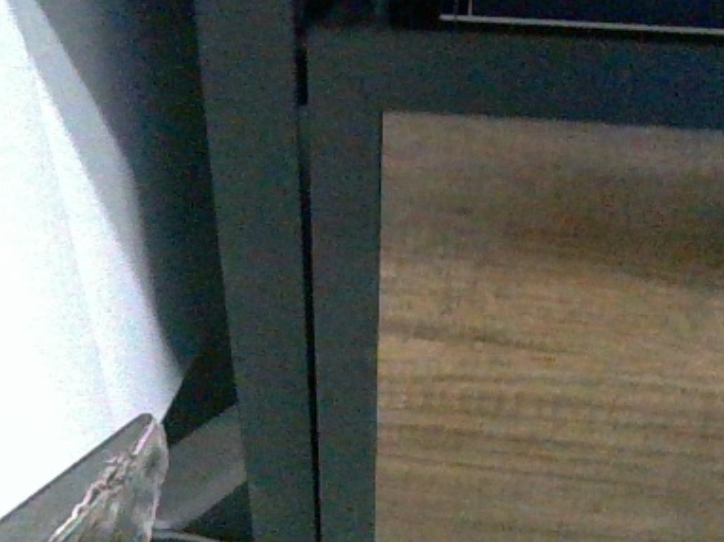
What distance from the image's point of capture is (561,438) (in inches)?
12.63

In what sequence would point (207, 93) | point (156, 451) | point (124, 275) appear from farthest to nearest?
1. point (124, 275)
2. point (207, 93)
3. point (156, 451)

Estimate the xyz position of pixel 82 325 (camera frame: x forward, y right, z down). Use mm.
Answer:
(313, -114, 22)

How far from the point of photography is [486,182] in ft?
0.86

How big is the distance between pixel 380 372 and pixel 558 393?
0.07 metres

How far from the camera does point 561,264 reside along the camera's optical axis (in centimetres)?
27.5

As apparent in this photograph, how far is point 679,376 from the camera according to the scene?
11.62 inches

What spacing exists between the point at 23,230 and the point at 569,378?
21.5cm

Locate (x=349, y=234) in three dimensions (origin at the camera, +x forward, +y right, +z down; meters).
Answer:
(0.275, -0.004, -0.013)

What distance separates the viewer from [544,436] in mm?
321

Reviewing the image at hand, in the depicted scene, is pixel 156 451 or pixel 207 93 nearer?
pixel 156 451

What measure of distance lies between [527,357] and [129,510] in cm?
23.1

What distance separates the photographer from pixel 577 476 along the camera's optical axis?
331 millimetres

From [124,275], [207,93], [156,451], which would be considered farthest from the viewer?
[124,275]

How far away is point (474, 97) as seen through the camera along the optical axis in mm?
242

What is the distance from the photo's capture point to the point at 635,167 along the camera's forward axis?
0.25 m

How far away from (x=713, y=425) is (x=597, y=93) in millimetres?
157

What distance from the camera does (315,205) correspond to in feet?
0.88

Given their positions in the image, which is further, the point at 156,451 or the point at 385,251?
the point at 385,251

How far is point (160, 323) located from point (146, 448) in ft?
0.96

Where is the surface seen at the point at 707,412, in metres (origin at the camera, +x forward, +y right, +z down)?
(0.303, 0.143, 0.058)

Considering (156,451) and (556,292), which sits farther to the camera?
(556,292)

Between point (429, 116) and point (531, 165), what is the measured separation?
3.9 cm
